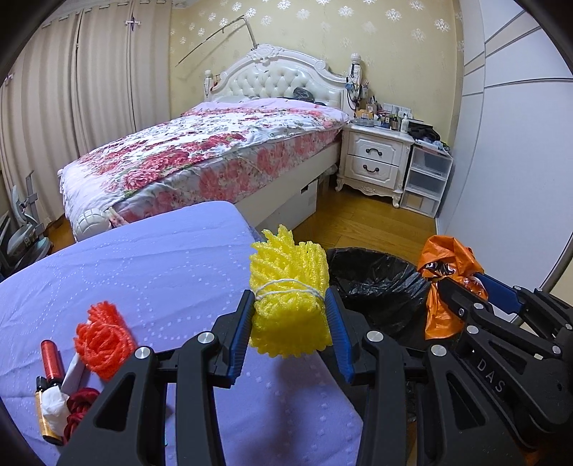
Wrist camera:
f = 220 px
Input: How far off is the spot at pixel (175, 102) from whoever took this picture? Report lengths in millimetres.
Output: 2343 millimetres.
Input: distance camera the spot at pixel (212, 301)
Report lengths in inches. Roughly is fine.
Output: Depth: 7 inches.
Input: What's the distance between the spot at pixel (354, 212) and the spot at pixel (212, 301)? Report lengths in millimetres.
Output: About 1444 millimetres apart.
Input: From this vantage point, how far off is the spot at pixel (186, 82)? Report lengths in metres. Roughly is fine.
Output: It's roughly 2.26 metres from the lens.
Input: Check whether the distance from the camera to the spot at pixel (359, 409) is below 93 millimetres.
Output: no
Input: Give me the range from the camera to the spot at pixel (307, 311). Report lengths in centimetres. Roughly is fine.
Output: Somewhere near 10 centimetres.
